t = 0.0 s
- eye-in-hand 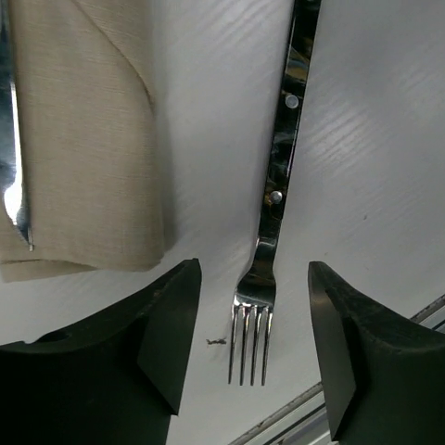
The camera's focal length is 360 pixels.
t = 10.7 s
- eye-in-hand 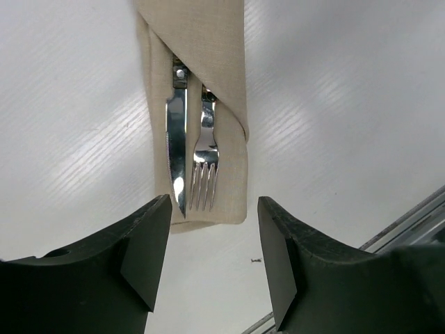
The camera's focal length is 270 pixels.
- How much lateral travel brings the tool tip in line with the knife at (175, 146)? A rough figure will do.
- My estimate is 4 cm left.
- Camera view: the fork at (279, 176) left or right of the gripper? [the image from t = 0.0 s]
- Pretty sure it's right.
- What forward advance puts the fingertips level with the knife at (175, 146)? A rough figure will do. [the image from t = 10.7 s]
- Around 9 cm to go.
